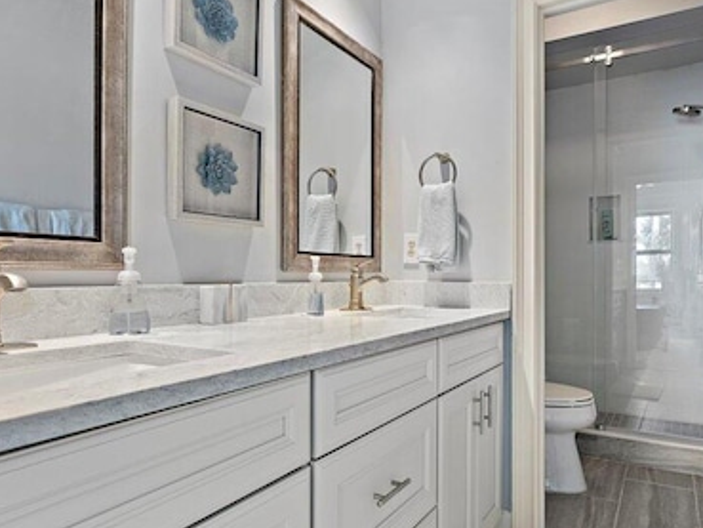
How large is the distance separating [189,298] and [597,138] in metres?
2.79

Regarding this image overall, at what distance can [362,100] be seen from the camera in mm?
2137

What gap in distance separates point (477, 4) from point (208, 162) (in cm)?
125

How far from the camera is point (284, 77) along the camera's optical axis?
1766 mm

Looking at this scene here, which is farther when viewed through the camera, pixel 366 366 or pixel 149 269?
pixel 149 269

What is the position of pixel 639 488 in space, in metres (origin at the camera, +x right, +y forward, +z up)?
(1.32, 2.39, -1.03)

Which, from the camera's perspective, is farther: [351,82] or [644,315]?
[644,315]

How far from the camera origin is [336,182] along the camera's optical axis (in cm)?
199

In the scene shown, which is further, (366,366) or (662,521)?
(662,521)

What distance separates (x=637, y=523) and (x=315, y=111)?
6.52 feet

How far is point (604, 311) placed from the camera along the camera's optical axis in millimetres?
3213

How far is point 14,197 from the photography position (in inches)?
44.2

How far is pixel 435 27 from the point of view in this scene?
7.05ft

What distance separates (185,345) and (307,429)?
30cm

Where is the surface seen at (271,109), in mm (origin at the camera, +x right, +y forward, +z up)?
(-246, 1731, 485)

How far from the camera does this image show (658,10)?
7.20 feet

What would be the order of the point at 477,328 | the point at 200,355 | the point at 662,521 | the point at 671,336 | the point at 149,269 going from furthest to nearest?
the point at 671,336
the point at 662,521
the point at 477,328
the point at 149,269
the point at 200,355

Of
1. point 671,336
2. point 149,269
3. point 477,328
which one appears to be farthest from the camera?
point 671,336

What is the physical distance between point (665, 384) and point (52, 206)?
3179mm

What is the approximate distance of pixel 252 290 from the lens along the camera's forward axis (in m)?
1.62

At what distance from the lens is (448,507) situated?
4.82ft

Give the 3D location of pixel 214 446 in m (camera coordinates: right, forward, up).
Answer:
(-0.19, 0.77, -0.26)

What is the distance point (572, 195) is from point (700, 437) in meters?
1.55
